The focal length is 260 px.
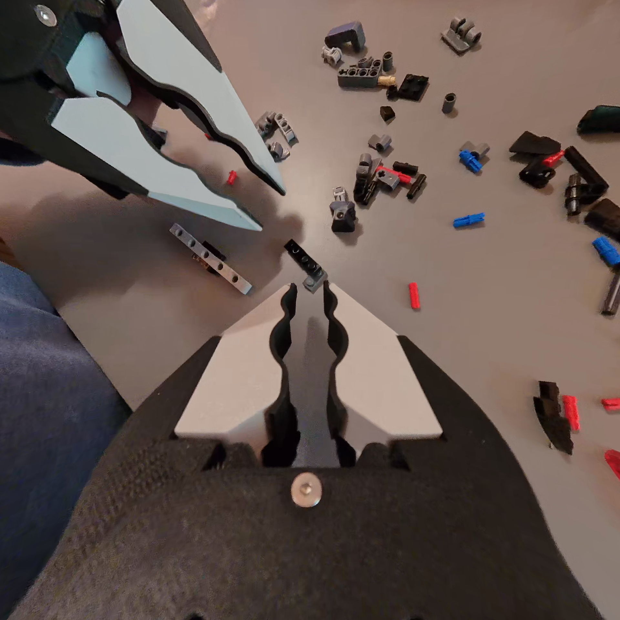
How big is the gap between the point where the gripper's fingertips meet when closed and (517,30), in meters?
0.22

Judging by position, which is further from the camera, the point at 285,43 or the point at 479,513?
the point at 285,43

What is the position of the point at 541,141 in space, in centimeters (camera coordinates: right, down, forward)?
(13.4, -9.7, 15.0)

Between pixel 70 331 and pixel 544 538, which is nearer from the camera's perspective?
pixel 544 538

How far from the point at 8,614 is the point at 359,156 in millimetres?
299

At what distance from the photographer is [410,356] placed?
8.6 centimetres

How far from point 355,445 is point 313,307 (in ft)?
0.35

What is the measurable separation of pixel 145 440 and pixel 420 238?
0.549 feet

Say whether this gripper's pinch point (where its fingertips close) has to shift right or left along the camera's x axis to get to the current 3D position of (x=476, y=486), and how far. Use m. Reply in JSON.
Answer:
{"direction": "right", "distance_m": 0.034}

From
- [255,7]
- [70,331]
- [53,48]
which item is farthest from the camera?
[255,7]

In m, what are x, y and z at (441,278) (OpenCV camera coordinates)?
(0.079, -0.019, 0.156)

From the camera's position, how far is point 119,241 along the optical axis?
0.22 m

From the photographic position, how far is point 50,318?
0.21 metres

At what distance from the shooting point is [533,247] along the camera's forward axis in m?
0.15

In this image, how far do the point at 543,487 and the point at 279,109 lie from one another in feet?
0.97

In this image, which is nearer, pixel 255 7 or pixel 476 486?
pixel 476 486

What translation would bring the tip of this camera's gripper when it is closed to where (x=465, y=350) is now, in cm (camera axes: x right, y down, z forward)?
(8.7, 3.8, -0.7)

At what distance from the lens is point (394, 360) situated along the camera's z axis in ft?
0.28

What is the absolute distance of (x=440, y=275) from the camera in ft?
0.51

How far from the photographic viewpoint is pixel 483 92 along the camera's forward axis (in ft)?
0.56

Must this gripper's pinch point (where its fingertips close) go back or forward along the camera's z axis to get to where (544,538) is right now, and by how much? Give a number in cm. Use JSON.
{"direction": "back", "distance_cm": 10.6}

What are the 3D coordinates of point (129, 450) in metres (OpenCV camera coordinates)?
(-0.041, 0.032, 0.059)

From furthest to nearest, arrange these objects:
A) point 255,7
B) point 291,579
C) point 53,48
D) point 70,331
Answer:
1. point 255,7
2. point 70,331
3. point 53,48
4. point 291,579

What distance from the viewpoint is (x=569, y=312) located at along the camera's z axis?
0.449ft

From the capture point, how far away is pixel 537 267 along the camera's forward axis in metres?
0.14

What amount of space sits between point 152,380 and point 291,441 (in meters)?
0.11

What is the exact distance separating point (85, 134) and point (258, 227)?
0.09 metres
